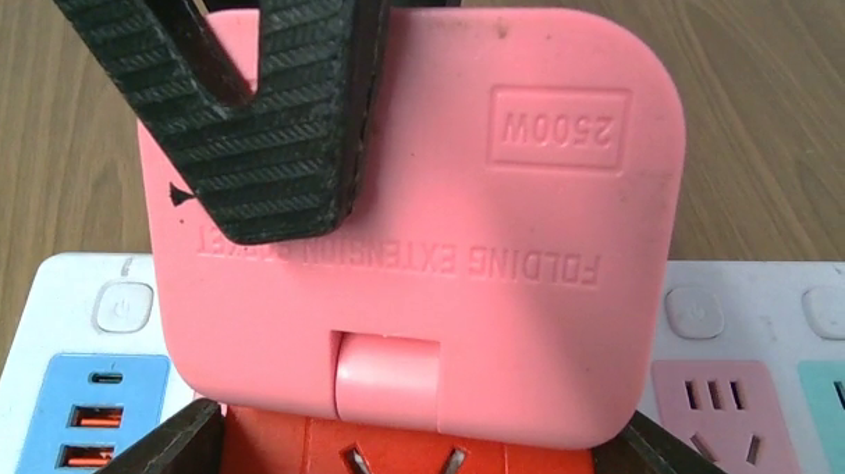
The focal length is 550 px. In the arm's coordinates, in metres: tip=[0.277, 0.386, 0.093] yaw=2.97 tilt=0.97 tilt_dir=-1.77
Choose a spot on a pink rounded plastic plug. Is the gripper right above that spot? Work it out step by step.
Pink rounded plastic plug: at (480, 300)
Spot straight below the gripper: (404, 428)
Gap right in the picture ≈ 0.008 m
Gap up in the picture ≈ 0.007 m
Picture right, in the arm's axes = (cos(yaw), sin(yaw)) = (cos(2.97), sin(2.97)) = (-0.985, 0.171)
Picture up, in the arm's axes = (-sin(yaw), cos(yaw)) = (-0.171, -0.985)
Move = gap right × picture right + gap up × picture up = 0.008 × (-0.985, 0.171) + 0.007 × (-0.171, -0.985) = (-0.009, -0.006) m
Target = tip + move = (0.277, 0.386) + (-0.009, -0.006) = (0.268, 0.380) m
Distance to move = √((-0.009)² + (-0.006)²) = 0.011 m
Lined up (within 0.02 m)? 0.011 < 0.02, so yes
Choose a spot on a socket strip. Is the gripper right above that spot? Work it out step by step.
Socket strip: at (751, 332)
Spot straight below the gripper: (404, 428)
Gap right in the picture ≈ 0.103 m
Gap up in the picture ≈ 0.035 m
Picture right, in the arm's axes = (cos(yaw), sin(yaw)) = (cos(2.97), sin(2.97)) = (-0.985, 0.171)
Picture up, in the arm's axes = (-sin(yaw), cos(yaw)) = (-0.171, -0.985)
Move = gap right × picture right + gap up × picture up = 0.103 × (-0.985, 0.171) + 0.035 × (-0.171, -0.985) = (-0.107, -0.017) m
Target = tip + move = (0.277, 0.386) + (-0.107, -0.017) = (0.170, 0.369) m
Distance to move = √((-0.107)² + (-0.017)²) = 0.108 m
Lined up (within 0.02 m)? 0.108 ≥ 0.02, so no
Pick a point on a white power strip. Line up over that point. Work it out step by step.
White power strip: at (88, 342)
Spot straight below the gripper: (404, 428)
Gap right in the picture ≈ -0.088 m
Gap up in the picture ≈ 0.031 m
Picture right, in the arm's axes = (cos(yaw), sin(yaw)) = (cos(2.97), sin(2.97)) = (-0.985, 0.171)
Picture up, in the arm's axes = (-sin(yaw), cos(yaw)) = (-0.171, -0.985)
Move = gap right × picture right + gap up × picture up = -0.088 × (-0.985, 0.171) + 0.031 × (-0.171, -0.985) = (0.081, -0.046) m
Target = tip + move = (0.277, 0.386) + (0.081, -0.046) = (0.358, 0.340) m
Distance to move = √(0.081² + (-0.046)²) = 0.093 m
Lined up already (within 0.02 m)? 0.093 ≥ 0.02, so no
